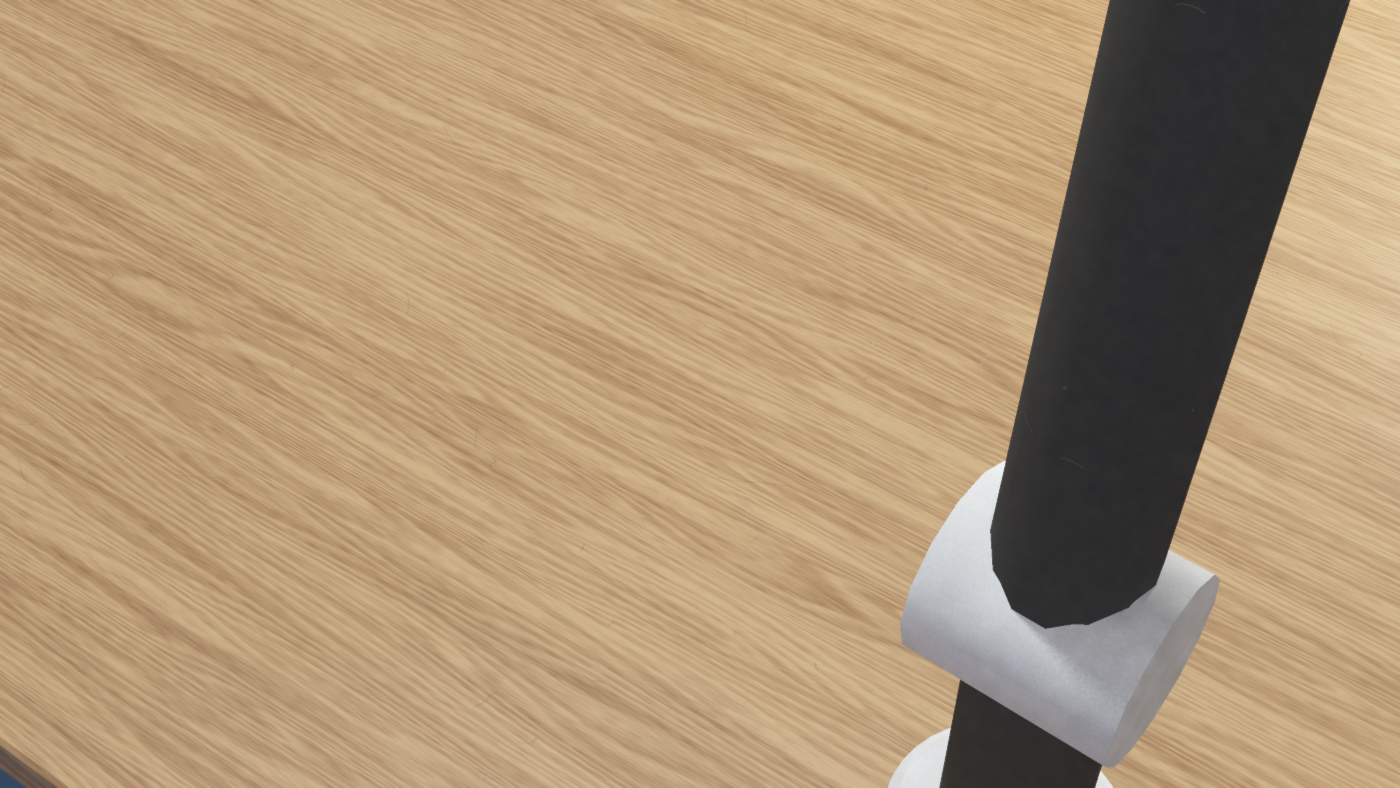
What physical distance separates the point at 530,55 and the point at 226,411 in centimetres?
28.7

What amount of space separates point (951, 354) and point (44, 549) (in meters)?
0.403

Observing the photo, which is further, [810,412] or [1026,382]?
[810,412]

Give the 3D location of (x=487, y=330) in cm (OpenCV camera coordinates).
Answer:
(-9.8, -2.9, 86.1)

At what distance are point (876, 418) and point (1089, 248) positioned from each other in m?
0.383

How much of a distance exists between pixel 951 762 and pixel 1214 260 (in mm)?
240

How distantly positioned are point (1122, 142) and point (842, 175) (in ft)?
1.710

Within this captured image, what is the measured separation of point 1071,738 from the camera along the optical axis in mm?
541

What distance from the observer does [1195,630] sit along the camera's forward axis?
0.560 metres

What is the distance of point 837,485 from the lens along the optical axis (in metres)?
0.799

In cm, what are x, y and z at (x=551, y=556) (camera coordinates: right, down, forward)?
(-6.1, 6.7, 77.1)

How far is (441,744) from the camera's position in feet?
2.325

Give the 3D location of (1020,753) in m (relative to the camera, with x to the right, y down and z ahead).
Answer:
(0.099, 0.111, 0.576)

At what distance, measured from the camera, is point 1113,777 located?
70.1 cm

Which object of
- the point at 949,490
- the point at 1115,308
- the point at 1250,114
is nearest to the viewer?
the point at 1250,114

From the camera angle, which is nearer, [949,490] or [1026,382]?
[1026,382]

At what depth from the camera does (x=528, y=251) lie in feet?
2.946

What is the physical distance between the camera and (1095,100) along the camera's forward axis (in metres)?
0.429

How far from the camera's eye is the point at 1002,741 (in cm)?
57.5

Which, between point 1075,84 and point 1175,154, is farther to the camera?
point 1075,84

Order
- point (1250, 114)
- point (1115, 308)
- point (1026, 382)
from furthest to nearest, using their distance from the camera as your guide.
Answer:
point (1026, 382) → point (1115, 308) → point (1250, 114)

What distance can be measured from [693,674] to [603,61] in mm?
398

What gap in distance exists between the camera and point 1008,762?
582 millimetres
